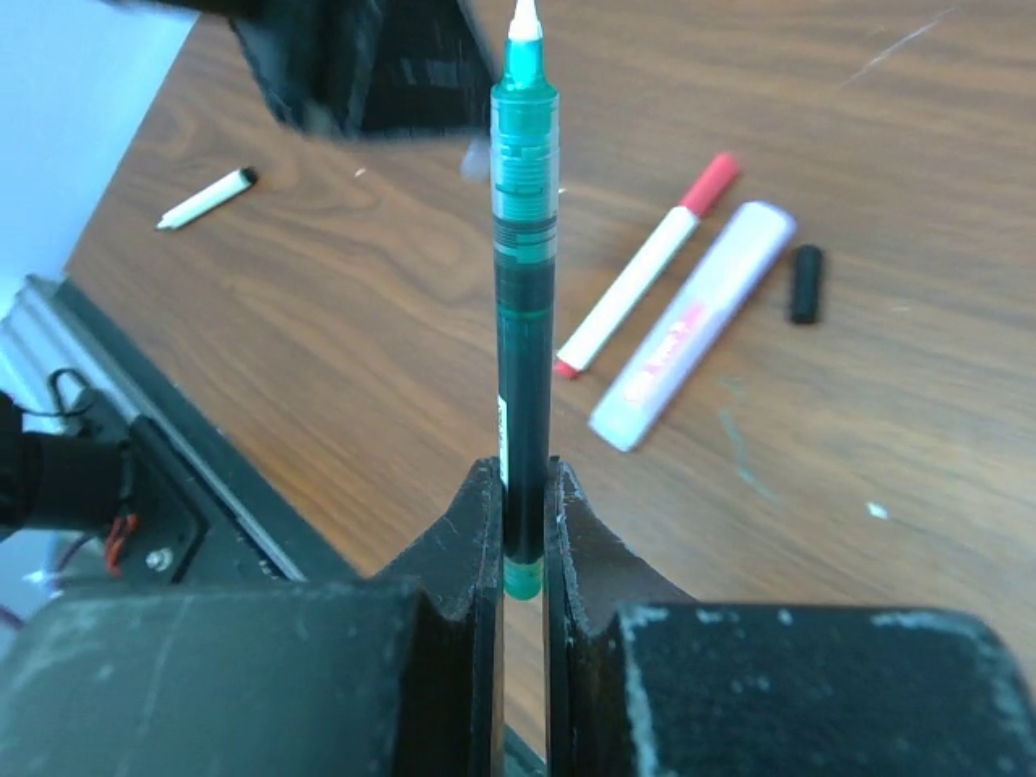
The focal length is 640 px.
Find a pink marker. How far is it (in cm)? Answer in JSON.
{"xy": [685, 217], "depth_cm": 28.5}
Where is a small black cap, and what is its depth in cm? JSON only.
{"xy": [806, 274], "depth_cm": 25.4}
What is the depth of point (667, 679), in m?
0.031
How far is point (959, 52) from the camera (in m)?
0.253
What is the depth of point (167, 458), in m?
0.435
